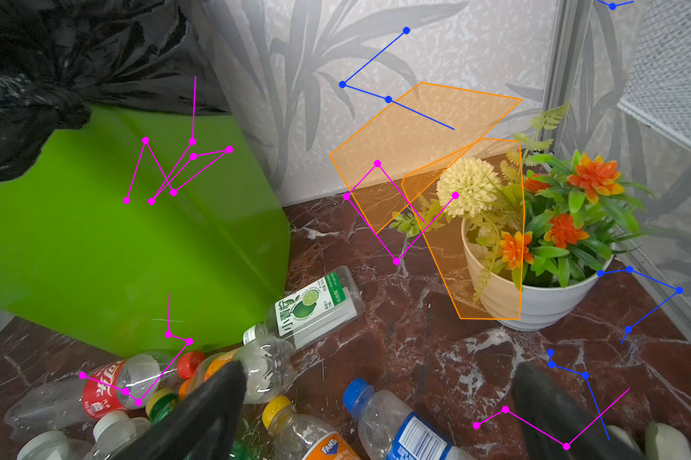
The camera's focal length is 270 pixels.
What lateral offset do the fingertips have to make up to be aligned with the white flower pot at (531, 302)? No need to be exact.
0.14 metres right
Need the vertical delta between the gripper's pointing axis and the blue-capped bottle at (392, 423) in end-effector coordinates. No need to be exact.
0.18 metres down
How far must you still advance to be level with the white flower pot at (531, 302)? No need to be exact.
0.12 metres
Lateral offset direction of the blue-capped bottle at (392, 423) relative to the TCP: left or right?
right
